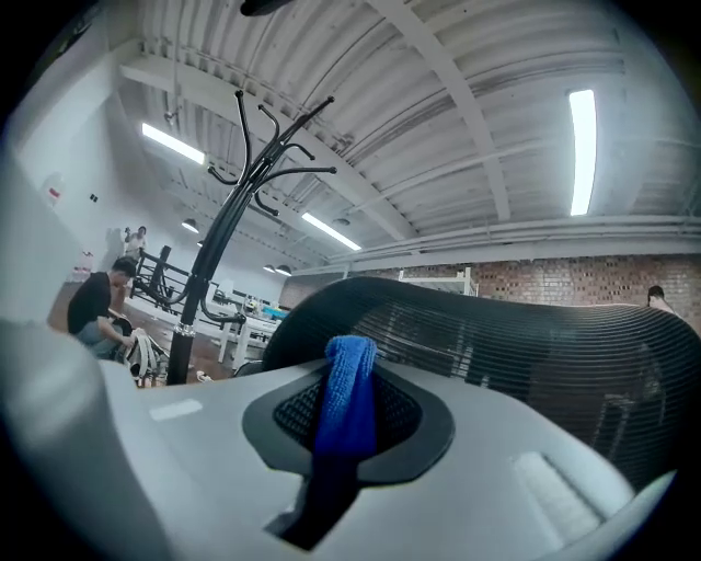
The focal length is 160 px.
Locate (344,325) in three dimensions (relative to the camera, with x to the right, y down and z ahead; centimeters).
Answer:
(-0.6, 3.9, 13.1)

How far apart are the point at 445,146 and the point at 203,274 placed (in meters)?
2.258

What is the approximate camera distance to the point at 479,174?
154.2 centimetres

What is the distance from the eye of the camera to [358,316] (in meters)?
0.132

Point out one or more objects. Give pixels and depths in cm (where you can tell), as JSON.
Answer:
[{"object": "bare ribbed ceiling", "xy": [438, 111]}, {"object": "black coat stand", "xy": [237, 185], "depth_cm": 34.2}]

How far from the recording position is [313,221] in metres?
2.599

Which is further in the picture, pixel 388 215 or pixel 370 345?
pixel 388 215

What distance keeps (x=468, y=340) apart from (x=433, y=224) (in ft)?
10.288

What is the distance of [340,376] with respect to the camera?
84mm

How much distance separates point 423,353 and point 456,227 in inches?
125.57

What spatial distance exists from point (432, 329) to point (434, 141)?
215.3 centimetres

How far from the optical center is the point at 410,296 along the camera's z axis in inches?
5.27

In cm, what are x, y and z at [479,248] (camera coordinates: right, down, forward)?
(207.1, -48.2, 230.3)

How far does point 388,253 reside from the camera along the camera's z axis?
11.655 ft

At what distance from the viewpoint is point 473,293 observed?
6.881ft

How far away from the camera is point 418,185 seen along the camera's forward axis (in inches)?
81.96

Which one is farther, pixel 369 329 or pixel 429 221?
pixel 429 221

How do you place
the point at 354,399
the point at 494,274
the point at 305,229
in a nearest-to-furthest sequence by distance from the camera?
the point at 354,399 → the point at 494,274 → the point at 305,229
